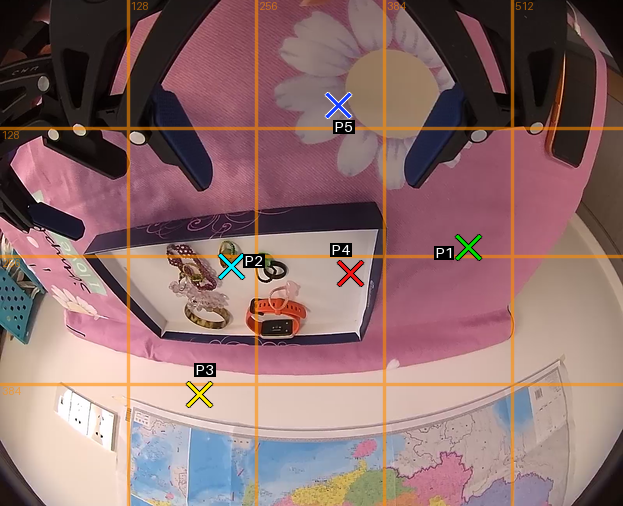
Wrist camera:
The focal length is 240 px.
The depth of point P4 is 9 in.
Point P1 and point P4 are 5 in apart.
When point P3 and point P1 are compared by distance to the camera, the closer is point P1.
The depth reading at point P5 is 5 in.
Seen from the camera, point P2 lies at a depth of 8 in.
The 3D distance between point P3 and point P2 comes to 11 in.
